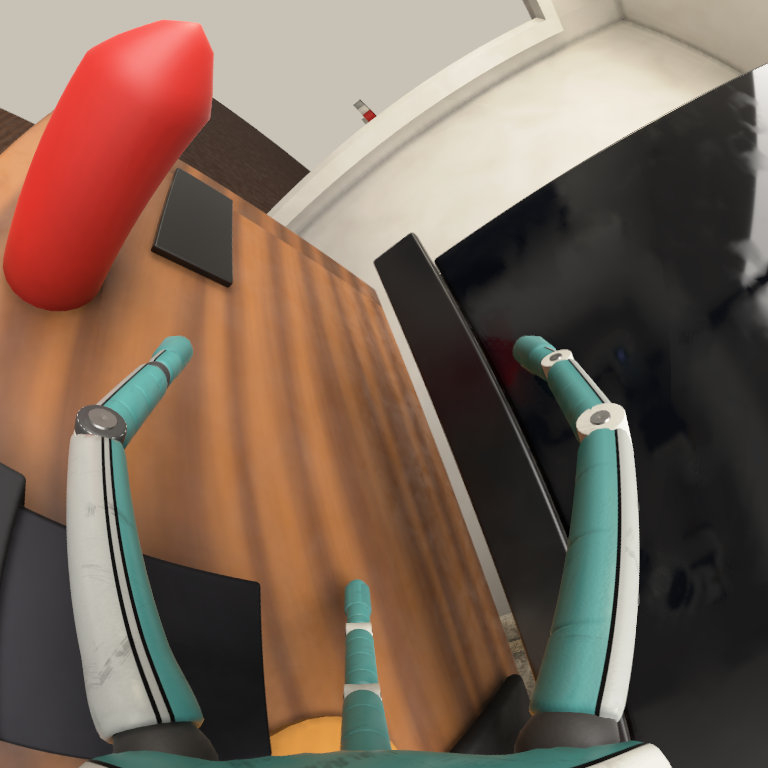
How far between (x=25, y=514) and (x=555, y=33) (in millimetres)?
2261

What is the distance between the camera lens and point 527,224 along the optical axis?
0.209m

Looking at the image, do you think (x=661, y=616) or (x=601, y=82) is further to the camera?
(x=601, y=82)

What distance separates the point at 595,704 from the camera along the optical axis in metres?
0.029

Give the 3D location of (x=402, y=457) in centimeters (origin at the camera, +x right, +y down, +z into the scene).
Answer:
(1.9, 7.5, 36.6)

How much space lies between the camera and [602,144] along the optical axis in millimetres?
1000

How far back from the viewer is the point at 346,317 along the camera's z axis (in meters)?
0.434

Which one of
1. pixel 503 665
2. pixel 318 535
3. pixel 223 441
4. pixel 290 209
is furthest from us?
pixel 290 209

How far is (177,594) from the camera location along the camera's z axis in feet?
0.295

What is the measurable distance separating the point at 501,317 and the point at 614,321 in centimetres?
6.7

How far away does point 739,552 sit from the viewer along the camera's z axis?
9.9cm

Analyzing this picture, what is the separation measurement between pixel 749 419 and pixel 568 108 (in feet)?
5.508

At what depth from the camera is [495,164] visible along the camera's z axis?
126.6cm

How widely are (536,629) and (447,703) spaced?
0.485ft

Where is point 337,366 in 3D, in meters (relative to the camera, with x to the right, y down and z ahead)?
(-0.046, -0.017, 0.356)

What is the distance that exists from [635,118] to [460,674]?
1.736m

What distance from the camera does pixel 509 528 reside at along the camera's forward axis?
16.7 cm

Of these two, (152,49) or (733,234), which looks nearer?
(152,49)

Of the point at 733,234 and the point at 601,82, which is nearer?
the point at 733,234

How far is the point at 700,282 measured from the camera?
0.453 feet

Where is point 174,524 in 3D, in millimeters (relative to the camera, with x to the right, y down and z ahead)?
(-101, 68, 147)

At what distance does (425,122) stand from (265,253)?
1.725m

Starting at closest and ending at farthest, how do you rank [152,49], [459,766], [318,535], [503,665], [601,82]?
1. [459,766]
2. [152,49]
3. [318,535]
4. [503,665]
5. [601,82]
